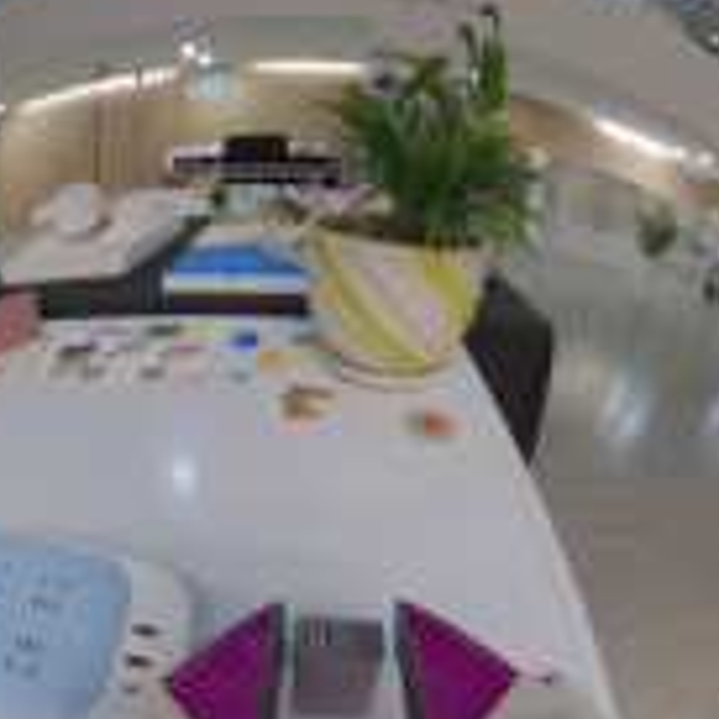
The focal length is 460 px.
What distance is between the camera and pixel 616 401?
7.258 feet

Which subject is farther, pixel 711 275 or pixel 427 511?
pixel 711 275

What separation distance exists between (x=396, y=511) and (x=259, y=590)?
0.377 feet

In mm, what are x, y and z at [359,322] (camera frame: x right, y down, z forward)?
(0, -33, 411)

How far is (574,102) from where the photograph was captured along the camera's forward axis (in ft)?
13.668

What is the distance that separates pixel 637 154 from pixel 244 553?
6811 mm

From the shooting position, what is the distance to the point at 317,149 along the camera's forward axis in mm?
5243

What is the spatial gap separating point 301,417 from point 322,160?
3.661 meters

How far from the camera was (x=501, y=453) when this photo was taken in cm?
38.8

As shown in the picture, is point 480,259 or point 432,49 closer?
point 480,259

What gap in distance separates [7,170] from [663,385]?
803.6 centimetres

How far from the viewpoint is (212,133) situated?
505.9cm

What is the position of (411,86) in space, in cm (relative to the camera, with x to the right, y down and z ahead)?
(5.4, -27.5, 39.5)

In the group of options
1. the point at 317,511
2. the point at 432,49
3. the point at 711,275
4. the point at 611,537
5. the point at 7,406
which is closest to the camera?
the point at 317,511

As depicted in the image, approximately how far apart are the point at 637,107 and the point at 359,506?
16.034 feet

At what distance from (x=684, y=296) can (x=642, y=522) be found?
18.655 ft

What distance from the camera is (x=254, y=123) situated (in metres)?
5.050

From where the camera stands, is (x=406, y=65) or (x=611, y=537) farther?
(x=406, y=65)

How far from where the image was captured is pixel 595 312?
3.584 metres

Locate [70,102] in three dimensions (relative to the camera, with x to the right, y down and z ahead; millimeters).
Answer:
(-3802, -3766, 4529)

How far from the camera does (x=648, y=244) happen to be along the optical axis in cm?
401.1

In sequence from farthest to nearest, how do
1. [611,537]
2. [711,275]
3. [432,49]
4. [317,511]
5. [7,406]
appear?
[711,275] > [432,49] > [611,537] > [7,406] > [317,511]

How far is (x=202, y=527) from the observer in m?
0.276
